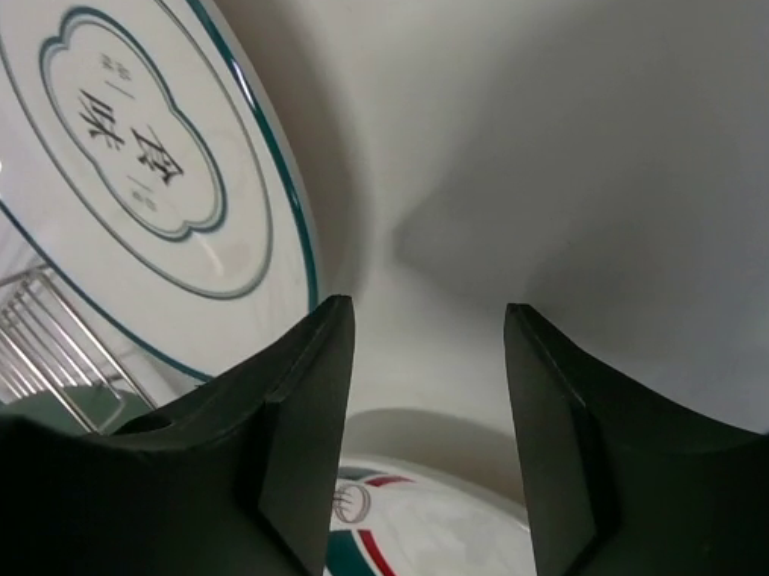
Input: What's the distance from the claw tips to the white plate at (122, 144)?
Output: 5 inches
